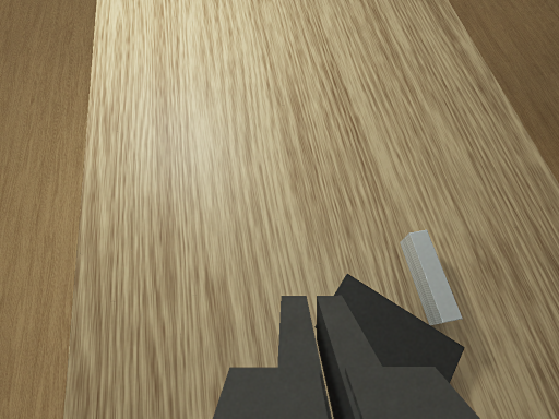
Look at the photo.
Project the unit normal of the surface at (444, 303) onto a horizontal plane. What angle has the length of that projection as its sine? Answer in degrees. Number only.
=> 0
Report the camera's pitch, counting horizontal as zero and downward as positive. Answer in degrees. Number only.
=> 66
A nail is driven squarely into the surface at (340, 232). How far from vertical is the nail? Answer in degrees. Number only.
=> 0
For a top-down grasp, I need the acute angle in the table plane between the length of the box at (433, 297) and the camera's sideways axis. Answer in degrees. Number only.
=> 79
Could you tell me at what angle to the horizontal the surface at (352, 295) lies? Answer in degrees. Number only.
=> 0
